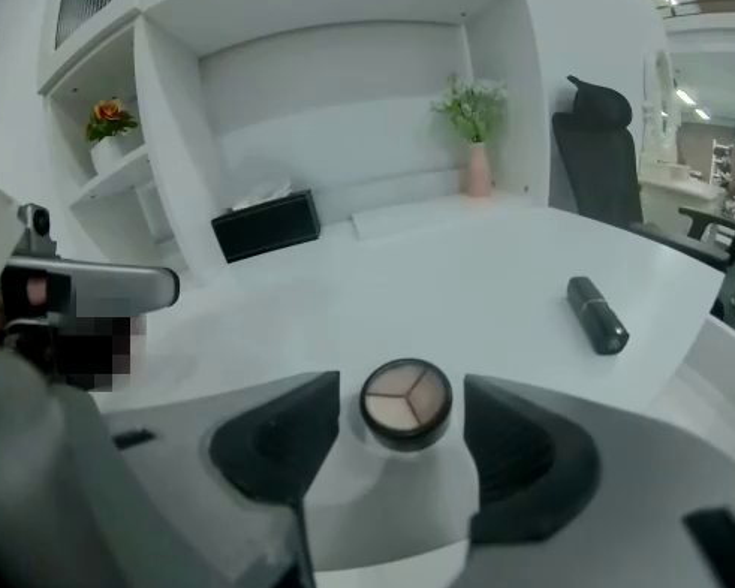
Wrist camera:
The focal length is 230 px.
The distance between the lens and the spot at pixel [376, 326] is 0.194 meters.
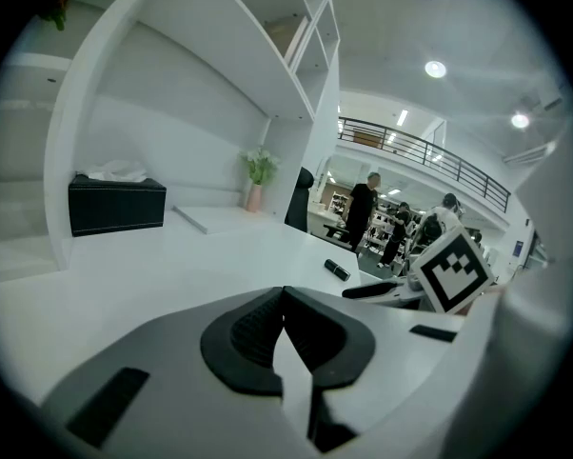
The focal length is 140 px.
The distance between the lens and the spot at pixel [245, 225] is 0.476 meters.
